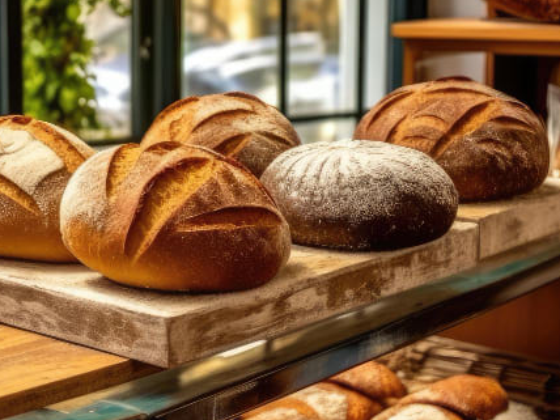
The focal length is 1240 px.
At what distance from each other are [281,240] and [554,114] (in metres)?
1.67

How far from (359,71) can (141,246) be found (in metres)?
2.59

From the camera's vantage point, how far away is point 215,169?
4.24 ft

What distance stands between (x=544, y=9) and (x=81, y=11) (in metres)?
1.04

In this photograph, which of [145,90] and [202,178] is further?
[145,90]

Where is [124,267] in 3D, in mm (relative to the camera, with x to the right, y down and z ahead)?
(-154, 57, 1225)

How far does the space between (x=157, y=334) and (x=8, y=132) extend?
411 millimetres

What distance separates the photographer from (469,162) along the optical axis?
1776 millimetres

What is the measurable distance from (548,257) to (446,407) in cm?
38

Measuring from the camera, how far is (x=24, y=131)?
146cm

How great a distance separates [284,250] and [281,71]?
2.20 metres

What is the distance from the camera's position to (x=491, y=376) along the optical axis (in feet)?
7.54

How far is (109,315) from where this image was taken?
1.19 meters

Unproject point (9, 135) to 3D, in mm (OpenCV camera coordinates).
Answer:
(-318, -88, 1437)

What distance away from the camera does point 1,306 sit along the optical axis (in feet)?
4.22

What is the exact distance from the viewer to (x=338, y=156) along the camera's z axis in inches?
59.6

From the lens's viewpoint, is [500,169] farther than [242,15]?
No

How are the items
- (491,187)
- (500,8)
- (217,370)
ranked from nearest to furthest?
(217,370)
(491,187)
(500,8)

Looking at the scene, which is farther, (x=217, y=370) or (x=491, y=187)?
(x=491, y=187)

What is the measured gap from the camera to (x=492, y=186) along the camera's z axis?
5.88 feet

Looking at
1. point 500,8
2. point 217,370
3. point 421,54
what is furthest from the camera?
point 421,54

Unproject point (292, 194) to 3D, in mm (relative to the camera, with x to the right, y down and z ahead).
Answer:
(14, -19, 1480)

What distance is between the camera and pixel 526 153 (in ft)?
6.05
